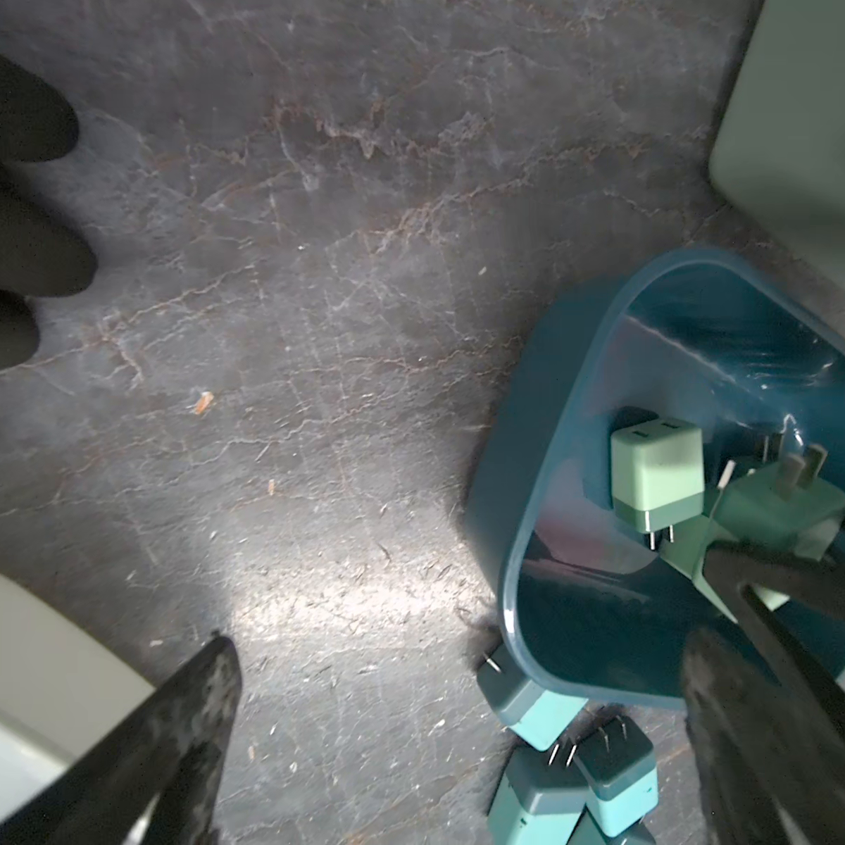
sideways move needed to align with the dark teal plastic tray seen at (686, 341)? Answer: Right by 12.0 centimeters
